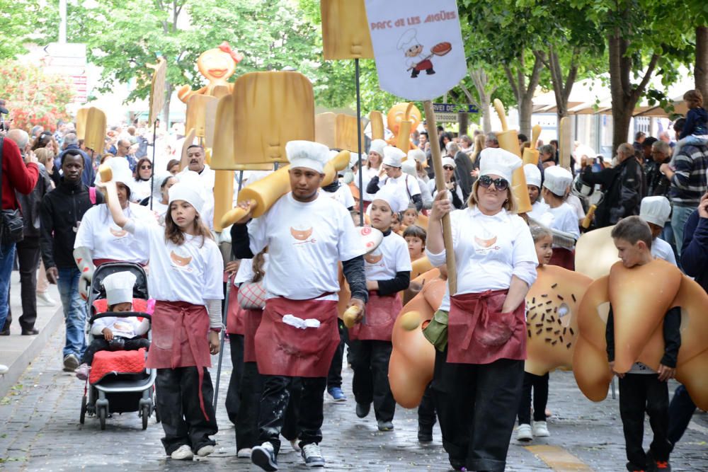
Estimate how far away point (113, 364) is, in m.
13.994
